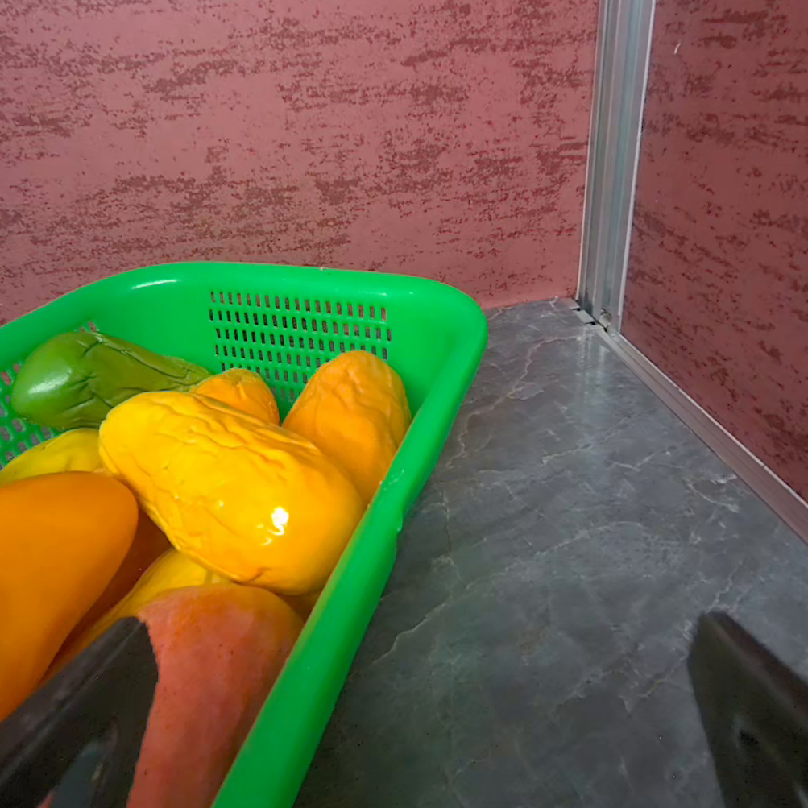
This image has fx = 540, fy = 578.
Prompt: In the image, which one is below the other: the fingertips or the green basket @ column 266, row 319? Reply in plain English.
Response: The fingertips appear below the green basket @ column 266, row 319 in the image.

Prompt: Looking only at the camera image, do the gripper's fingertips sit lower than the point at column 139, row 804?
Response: No.

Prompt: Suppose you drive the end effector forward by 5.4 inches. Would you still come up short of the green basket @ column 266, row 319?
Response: Yes.

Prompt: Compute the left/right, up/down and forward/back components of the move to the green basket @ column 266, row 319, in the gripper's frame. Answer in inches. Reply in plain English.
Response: Using the gripper's own axes, the move from the fingertips to the green basket @ column 266, row 319 is 4.2 inches to the left, 2.4 inches down and 10.5 inches forward.

